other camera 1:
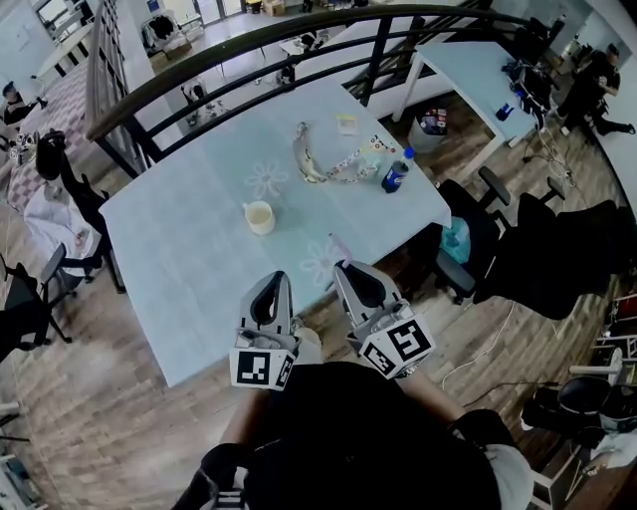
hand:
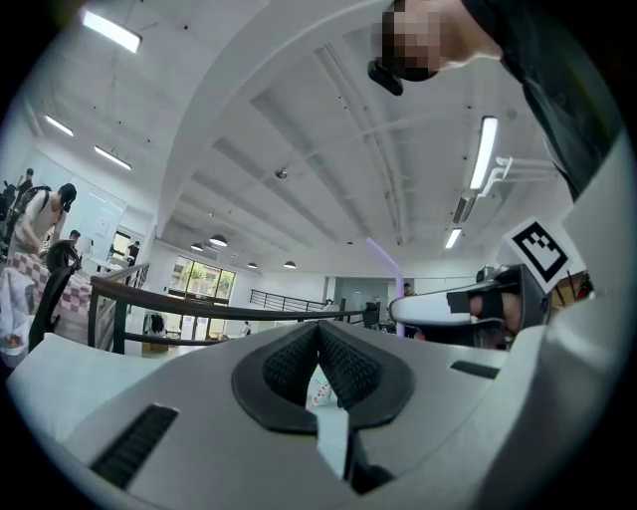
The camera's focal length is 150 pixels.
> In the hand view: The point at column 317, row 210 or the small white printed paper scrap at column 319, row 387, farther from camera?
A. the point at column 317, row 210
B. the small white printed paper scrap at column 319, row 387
A
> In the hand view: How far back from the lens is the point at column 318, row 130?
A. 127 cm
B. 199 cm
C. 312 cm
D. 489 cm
B
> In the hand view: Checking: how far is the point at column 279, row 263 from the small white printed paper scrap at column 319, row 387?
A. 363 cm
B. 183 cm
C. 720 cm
C
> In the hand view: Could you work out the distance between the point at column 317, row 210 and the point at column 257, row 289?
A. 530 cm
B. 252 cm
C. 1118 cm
A
